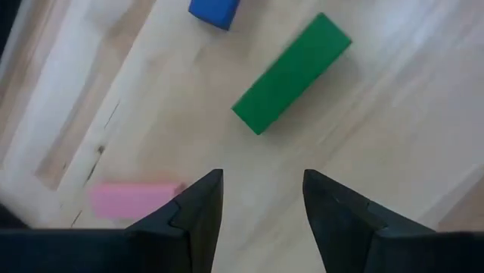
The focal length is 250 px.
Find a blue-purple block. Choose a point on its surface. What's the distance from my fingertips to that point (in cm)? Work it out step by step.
Where the fingertips would meet: pixel (266, 181), depth ≈ 11.0 cm
Blue-purple block: pixel (215, 11), depth ≈ 15.1 cm
Ahead = object depth - fingertip depth = 15.1 - 11.0 = 4.1 cm
Right of the fingertips ≈ -2.7 cm
Down from the fingertips ≈ -9.7 cm
Distance = sqrt(ahead^2 + right^2 + down^2) = sqrt(4.1^2 + (-2.7)^2 + (-9.7)^2) = 10.9 cm
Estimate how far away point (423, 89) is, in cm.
14.4
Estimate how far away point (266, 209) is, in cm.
18.1
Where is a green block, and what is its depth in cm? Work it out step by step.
Location: (291, 73)
Opposite edges: (246, 123), (336, 26)
Span in the image = sqrt((336 - 246)^2 + (123 - 26)^2) = 132 px
Real span ≈ 7.6 cm
Depth = focal length * real span / span in the image = 250 * 7.6 / 132 = 14.4 cm
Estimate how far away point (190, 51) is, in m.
0.17
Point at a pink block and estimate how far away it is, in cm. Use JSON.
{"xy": [132, 199], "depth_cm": 20.5}
